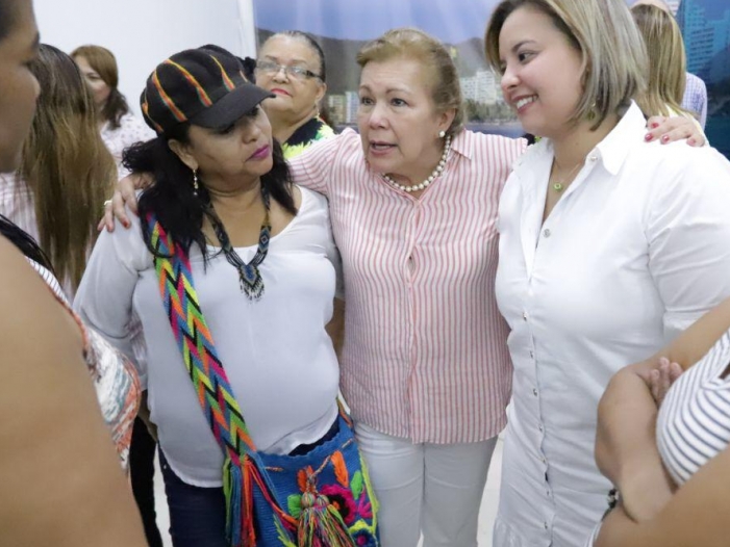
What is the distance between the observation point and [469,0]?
15.6ft

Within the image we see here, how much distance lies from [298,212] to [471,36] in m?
3.55

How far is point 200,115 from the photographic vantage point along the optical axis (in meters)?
1.53

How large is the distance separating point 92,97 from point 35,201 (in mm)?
373

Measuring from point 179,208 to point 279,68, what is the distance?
4.55 ft

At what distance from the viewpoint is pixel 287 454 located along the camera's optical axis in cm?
161

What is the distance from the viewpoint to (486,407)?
1.75m

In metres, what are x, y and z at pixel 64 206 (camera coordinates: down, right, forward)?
(-0.20, -0.89, 2.06)

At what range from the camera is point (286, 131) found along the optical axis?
2815mm

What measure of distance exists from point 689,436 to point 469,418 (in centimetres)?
100

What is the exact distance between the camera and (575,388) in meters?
1.37

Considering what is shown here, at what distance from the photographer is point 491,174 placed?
68.4 inches

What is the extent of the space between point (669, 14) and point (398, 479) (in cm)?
198

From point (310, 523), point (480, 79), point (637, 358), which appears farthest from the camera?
point (480, 79)

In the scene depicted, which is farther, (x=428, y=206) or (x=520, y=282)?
(x=428, y=206)

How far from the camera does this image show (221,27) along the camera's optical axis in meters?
5.05

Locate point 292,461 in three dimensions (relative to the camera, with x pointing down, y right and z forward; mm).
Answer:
(441, -169, 1575)

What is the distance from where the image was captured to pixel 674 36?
2384 millimetres

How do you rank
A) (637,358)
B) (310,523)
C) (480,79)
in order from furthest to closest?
(480,79) > (310,523) > (637,358)

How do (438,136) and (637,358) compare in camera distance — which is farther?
(438,136)

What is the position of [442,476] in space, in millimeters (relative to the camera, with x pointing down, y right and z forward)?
(567, 216, 1836)

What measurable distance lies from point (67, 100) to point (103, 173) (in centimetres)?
23

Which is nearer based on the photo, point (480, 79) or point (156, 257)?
point (156, 257)
